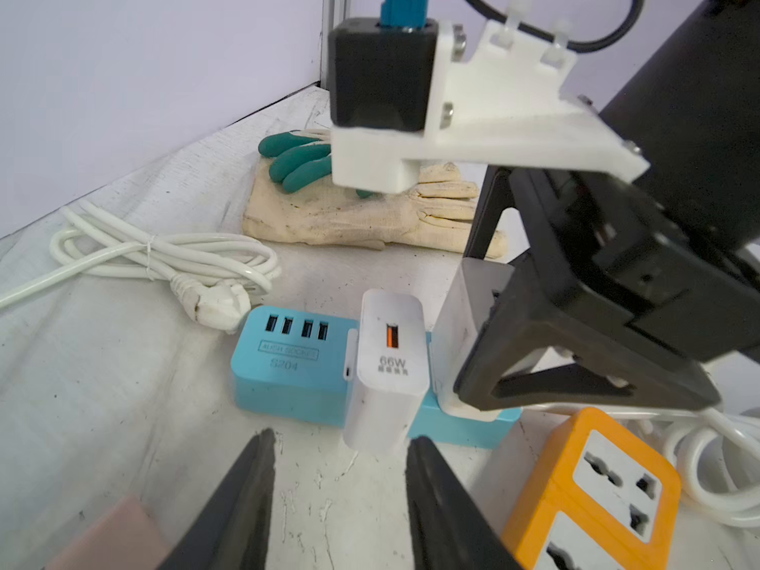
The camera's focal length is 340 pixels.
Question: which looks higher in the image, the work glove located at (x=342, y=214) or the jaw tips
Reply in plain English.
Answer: The work glove located at (x=342, y=214) is higher in the image.

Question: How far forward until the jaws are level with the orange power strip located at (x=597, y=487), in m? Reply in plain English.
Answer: Projected onto the approach axis, the distance from the fingertips to the orange power strip located at (x=597, y=487) comes to 0.037 m.

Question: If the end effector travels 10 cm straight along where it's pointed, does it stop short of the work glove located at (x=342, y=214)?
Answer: Yep

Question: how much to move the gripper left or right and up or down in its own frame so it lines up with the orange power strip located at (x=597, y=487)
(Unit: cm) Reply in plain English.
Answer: To center the orange power strip located at (x=597, y=487) on the tool axis, the gripper moves 12.1 cm to the right and 7.6 cm down.

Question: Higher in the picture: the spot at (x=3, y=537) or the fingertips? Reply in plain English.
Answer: In the picture, the fingertips appear higher than the spot at (x=3, y=537).

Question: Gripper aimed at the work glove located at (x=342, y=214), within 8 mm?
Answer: Nope

